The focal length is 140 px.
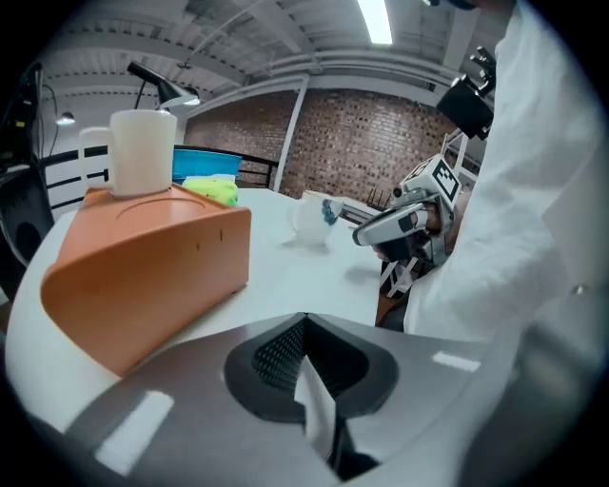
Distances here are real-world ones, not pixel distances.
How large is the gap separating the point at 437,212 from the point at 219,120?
16.155 feet

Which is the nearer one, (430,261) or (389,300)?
(430,261)

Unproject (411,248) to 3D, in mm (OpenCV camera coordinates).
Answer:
(181, 11, 209)

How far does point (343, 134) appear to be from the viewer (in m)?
1.758

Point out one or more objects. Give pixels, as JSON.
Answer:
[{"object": "white sleeve", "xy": [533, 220]}]

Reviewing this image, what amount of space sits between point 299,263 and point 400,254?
16.7 centimetres

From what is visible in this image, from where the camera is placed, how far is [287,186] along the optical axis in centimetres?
244.2

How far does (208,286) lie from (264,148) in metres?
3.091

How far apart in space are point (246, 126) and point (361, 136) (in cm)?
244.0

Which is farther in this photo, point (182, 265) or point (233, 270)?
point (233, 270)

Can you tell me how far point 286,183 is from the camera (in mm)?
2432

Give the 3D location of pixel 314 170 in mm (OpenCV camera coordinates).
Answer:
(167, -1134, 2130)

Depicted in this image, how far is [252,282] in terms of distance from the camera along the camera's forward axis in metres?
0.152

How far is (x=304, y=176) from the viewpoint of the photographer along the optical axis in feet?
7.341

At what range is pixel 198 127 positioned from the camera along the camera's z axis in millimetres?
3395

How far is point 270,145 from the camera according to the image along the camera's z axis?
7.795ft

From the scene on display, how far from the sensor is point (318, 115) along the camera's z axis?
5.953 feet

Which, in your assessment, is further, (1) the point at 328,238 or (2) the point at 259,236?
(1) the point at 328,238
